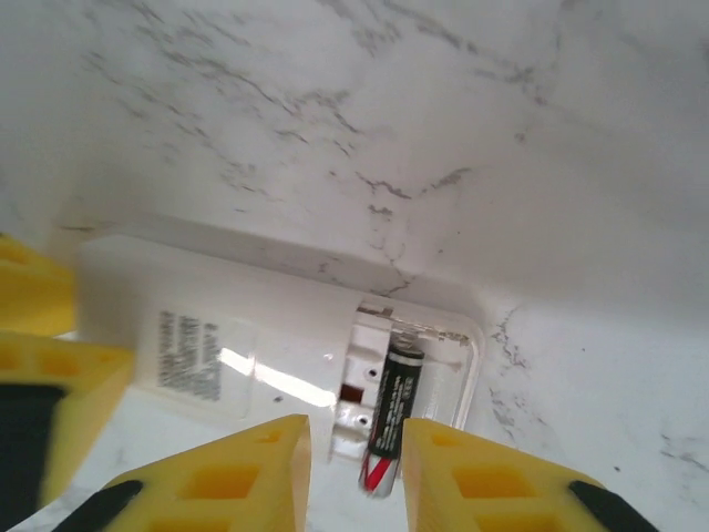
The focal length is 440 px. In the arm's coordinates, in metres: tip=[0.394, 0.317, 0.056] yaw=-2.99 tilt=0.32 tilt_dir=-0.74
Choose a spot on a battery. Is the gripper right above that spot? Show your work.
Battery: at (404, 359)
Where the gripper would land: (379, 380)
Offset right in the picture ~ 0.007 m
Offset up in the picture ~ 0.007 m
Picture right, in the arm's axes = (cos(yaw), sin(yaw)) = (cos(-2.99), sin(-2.99)) = (-0.989, -0.151)
Picture up, in the arm's axes = (-sin(yaw), cos(yaw)) = (0.151, -0.989)
Move = offset right * picture right + offset up * picture up = 0.007 * (-0.989, -0.151) + 0.007 * (0.151, -0.989) = (-0.006, -0.008) m
New position = tip + move = (0.394, 0.317) + (-0.006, -0.008) = (0.388, 0.309) m
Distance to move = sqrt((-0.006)**2 + (-0.008)**2) = 0.010 m
Lined up (within 0.02 m)? 0.010 < 0.02, so yes
